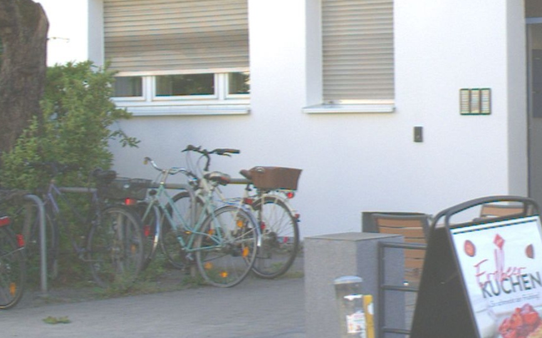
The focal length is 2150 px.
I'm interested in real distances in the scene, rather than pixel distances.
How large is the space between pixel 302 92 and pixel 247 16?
54.5 inches

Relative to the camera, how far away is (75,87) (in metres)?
22.2

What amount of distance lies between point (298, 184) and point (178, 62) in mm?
5964

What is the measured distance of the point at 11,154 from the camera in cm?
2032

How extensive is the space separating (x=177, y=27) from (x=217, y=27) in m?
0.65

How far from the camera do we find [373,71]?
2193 cm

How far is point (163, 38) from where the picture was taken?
24.2m

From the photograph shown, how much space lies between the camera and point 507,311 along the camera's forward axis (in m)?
10.1

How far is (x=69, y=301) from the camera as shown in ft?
56.2

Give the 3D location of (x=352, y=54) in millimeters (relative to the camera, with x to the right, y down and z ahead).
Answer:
(837, -1172, 22096)

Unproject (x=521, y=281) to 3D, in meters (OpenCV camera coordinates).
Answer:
(1.19, 0.54, 10.24)

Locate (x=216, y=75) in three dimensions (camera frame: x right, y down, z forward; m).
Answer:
(-0.60, -1.02, 23.47)

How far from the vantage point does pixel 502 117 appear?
2035cm

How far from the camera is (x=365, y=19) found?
72.0 feet

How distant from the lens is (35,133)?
61.4 feet

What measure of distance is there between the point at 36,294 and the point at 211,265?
213cm
